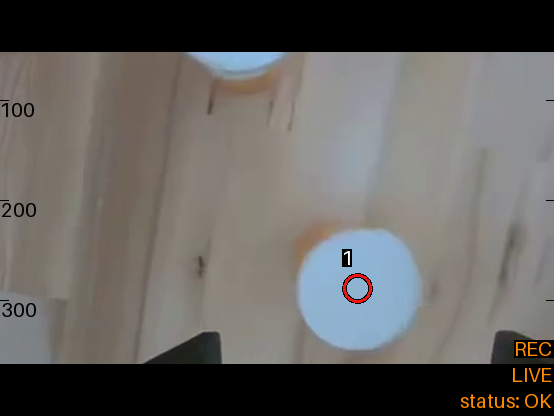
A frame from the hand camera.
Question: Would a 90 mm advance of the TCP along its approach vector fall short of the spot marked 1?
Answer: no

